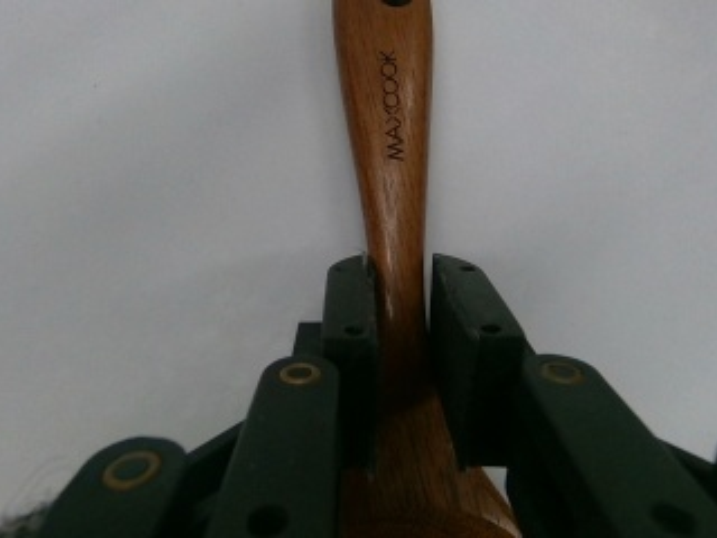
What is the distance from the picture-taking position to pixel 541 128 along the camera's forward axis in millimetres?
125

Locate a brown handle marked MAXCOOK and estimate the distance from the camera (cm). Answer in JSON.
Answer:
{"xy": [390, 115], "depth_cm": 9.7}

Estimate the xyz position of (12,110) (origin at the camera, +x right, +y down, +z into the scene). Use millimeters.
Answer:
(-85, -39, 117)

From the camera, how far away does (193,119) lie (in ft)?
0.39

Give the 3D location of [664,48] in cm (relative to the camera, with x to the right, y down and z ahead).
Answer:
(8.1, -5.8, 12.9)

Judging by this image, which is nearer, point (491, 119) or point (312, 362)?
point (312, 362)

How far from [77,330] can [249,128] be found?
0.06 m

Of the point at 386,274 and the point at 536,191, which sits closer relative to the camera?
the point at 386,274

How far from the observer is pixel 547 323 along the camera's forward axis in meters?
0.12

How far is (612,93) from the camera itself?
0.13 meters

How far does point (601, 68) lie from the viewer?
12.8 centimetres

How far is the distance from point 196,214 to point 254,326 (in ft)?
0.10

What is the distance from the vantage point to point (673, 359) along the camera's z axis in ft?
0.40

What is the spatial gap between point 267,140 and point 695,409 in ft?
0.41

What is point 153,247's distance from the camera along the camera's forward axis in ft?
0.38

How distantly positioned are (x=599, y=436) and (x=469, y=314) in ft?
0.09

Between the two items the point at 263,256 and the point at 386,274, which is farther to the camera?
the point at 263,256

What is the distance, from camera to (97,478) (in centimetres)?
5.4
